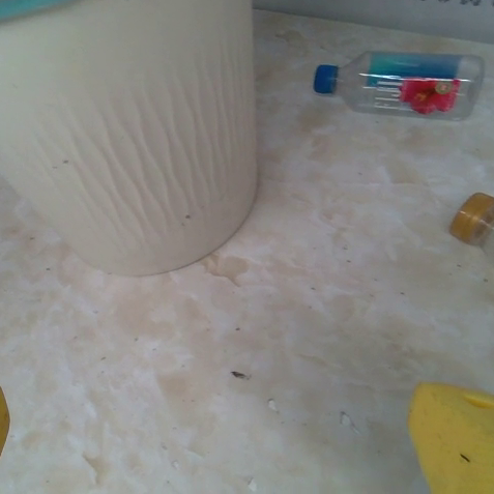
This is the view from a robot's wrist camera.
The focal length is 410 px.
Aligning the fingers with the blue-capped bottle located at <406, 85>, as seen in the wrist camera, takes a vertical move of 4.4 cm up.
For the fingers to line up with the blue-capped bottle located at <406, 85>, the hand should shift 20.6 cm right.
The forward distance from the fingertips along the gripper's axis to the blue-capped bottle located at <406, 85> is 37.4 cm.
